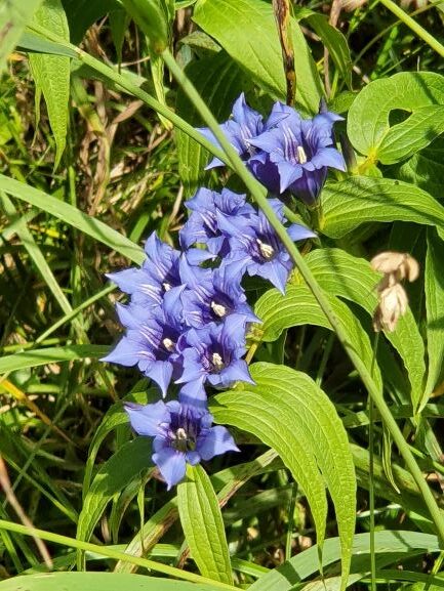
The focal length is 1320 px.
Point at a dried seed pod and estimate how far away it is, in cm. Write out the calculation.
Pixel: (390, 307)
Opposite edges: (378, 331), (400, 284)
Apparent size = √((400 - 378)² + (331 - 284)²) = 52 px
True size ≈ 1.8 cm
Depth = focal length · true size / apparent size = 1320 · 1.8 / 52 = 45.7 cm
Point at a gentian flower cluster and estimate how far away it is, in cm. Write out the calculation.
Pixel: (207, 298)
Opposite edges: (155, 461), (278, 104)
Apparent size = √((278 - 155)² + (461 - 104)²) = 378 px
True size ≈ 16.5 cm
Depth = focal length · true size / apparent size = 1320 · 16.5 / 378 = 57.6 cm
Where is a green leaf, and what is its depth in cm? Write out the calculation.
Pixel: (363, 293)
Opposite edges: (324, 248), (425, 373)
Apparent size = √((425 - 324)² + (373 - 248)²) = 161 px
True size ≈ 7.2 cm
Depth = focal length · true size / apparent size = 1320 · 7.2 / 161 = 59.0 cm
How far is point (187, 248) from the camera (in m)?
0.61
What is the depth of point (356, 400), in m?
0.74
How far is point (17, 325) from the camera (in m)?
0.80
